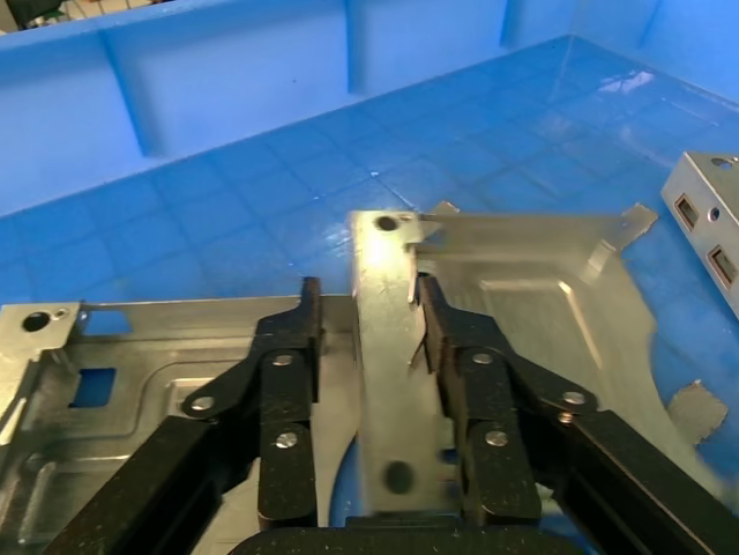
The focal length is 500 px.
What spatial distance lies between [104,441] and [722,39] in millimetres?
381

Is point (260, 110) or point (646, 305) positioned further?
point (260, 110)

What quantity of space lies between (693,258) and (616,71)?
0.582 ft

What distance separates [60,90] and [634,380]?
0.253 metres

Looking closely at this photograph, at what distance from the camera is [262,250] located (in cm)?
21.4

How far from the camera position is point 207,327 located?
0.177 m

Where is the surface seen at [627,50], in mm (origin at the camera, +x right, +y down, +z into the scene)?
(175, -155, 354)

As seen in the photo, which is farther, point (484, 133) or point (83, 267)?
point (484, 133)

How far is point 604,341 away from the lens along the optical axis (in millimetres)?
186

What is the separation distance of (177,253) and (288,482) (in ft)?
0.503

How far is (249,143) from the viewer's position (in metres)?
0.271

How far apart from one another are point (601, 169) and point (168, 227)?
0.217m

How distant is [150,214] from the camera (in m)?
0.228

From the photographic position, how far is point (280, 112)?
0.277 meters

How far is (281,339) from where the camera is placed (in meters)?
0.125

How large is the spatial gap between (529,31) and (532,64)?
2.7 centimetres

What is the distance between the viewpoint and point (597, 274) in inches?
8.13

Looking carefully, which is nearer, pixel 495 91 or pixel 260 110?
pixel 260 110

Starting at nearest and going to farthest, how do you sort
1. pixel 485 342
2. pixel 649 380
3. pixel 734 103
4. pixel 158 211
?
pixel 485 342 < pixel 649 380 < pixel 158 211 < pixel 734 103

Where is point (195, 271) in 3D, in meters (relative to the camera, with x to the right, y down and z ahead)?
(-0.073, -0.003, 0.205)

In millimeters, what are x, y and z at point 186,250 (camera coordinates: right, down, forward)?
(-80, -12, 213)

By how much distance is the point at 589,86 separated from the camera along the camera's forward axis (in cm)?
32.7

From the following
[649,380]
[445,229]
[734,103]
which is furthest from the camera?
[734,103]
